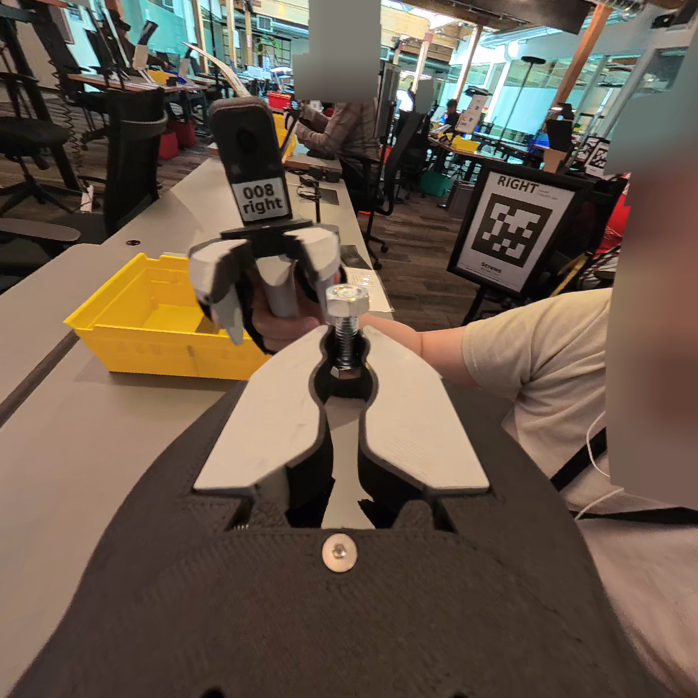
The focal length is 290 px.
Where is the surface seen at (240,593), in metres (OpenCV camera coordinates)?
(-0.017, 0.038, 0.045)

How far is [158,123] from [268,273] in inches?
45.84

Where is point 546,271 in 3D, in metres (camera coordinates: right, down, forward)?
(1.073, -0.419, 1.590)

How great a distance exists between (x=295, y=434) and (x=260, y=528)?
2.4 centimetres

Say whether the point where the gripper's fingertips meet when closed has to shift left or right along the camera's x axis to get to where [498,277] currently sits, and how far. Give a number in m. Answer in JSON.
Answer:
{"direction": "right", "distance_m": 0.433}

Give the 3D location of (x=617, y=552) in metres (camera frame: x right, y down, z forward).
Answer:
(0.266, 0.202, 0.290)

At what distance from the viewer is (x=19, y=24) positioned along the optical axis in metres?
3.665

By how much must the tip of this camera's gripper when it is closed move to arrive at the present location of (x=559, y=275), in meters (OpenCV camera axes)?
(1.107, -0.380, 1.394)

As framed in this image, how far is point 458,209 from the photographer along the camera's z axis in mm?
4073

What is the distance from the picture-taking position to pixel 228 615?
0.043 metres

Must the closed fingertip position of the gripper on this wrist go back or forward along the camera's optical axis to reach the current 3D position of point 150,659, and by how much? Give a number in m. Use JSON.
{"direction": "back", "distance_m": 0.104}

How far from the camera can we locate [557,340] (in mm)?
355

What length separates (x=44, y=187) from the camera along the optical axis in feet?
7.515

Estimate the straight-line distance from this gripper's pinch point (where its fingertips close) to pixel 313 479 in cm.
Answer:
8.3

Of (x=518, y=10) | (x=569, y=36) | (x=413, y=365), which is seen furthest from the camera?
(x=569, y=36)

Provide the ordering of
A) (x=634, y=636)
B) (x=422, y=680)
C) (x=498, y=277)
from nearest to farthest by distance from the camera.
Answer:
(x=422, y=680)
(x=634, y=636)
(x=498, y=277)

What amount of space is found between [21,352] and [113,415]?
8.24 inches

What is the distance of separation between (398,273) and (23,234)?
214.6cm

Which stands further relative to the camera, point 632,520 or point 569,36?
point 569,36

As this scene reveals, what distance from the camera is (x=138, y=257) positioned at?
515 millimetres

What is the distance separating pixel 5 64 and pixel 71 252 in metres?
3.924

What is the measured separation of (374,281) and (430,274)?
191.1 centimetres

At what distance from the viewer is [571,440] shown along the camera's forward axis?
1.138 feet

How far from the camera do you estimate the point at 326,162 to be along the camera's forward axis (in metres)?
1.802

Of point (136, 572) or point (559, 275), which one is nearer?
point (136, 572)

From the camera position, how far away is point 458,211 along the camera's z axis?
4082 mm

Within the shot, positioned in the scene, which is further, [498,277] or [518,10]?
[518,10]
